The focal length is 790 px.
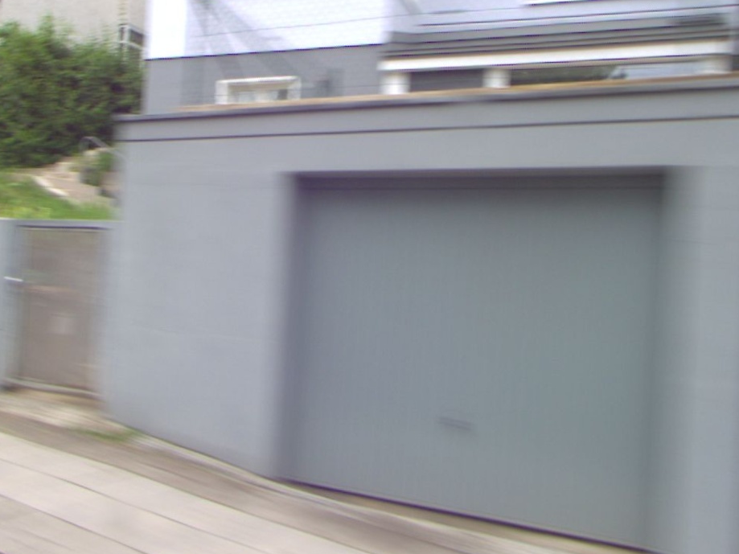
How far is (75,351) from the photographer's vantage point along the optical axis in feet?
21.3

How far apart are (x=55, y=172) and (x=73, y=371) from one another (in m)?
7.32

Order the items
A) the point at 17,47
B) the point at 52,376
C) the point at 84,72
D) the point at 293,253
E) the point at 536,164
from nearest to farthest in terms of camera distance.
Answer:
the point at 536,164 → the point at 293,253 → the point at 52,376 → the point at 17,47 → the point at 84,72

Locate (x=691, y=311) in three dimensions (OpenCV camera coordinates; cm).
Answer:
(179, 19, 472)

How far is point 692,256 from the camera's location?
474 centimetres

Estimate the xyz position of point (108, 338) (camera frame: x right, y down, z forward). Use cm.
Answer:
(-215, 49, 635)

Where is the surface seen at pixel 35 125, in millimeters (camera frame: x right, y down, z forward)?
(-6005, -2635, 13660)

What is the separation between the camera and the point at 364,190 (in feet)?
18.9

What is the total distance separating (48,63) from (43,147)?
1.71 m

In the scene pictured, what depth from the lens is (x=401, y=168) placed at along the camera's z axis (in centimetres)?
539

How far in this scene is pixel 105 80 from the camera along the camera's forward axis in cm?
1577

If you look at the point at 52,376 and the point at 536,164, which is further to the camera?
the point at 52,376

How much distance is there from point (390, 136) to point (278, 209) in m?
0.97

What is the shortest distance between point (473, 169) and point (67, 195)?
7.67 meters

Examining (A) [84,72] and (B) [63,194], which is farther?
(A) [84,72]

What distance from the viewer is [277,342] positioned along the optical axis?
5.73m

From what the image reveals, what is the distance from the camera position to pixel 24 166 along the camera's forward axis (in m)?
13.5

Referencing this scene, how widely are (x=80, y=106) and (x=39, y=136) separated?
128cm

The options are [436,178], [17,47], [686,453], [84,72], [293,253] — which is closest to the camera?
[686,453]

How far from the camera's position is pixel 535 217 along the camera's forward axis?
17.4ft

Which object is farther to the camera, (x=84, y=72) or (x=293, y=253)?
(x=84, y=72)

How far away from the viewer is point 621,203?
512 centimetres

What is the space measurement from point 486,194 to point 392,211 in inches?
26.5
